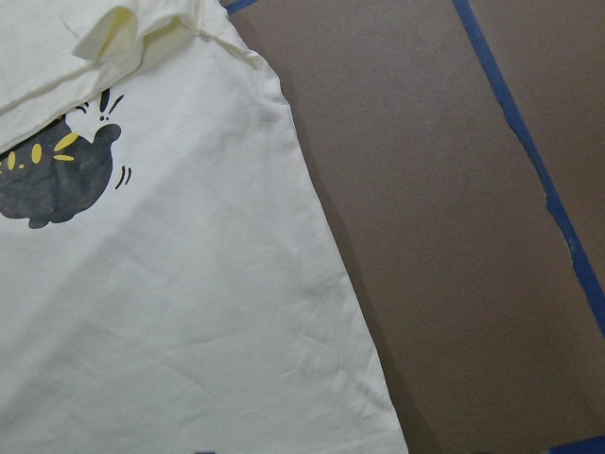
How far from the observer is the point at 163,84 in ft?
1.26

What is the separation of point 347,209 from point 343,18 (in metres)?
0.16

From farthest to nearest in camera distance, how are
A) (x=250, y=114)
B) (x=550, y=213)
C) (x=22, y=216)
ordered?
(x=22, y=216), (x=250, y=114), (x=550, y=213)

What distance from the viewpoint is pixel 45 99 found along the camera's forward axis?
41.8 cm

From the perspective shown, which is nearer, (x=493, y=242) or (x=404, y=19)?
(x=493, y=242)

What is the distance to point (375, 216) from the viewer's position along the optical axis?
31.4cm

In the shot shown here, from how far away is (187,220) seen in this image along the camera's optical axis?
1.151 feet

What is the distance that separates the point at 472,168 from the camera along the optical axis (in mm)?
303

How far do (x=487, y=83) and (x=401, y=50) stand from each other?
0.07 meters

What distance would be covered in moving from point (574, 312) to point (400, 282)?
0.349 feet

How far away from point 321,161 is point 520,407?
0.690 feet

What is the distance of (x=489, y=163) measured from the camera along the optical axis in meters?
0.30

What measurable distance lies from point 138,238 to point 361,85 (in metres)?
0.22

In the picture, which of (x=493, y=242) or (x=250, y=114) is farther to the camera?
(x=250, y=114)

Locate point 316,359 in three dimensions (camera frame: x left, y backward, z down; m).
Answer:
(-0.009, -0.302, 0.093)

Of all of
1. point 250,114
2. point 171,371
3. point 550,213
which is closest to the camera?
point 550,213

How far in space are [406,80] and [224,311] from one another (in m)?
0.22

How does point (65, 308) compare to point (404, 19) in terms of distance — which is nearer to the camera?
point (404, 19)

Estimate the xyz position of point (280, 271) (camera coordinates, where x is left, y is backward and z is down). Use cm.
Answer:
(1.7, -32.2, 3.4)

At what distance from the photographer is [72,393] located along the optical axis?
0.35 meters

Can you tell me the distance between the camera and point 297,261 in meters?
0.32

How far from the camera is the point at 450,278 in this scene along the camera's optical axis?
292 millimetres

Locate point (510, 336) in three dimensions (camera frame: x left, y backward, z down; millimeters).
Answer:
(-131, -276, 70)
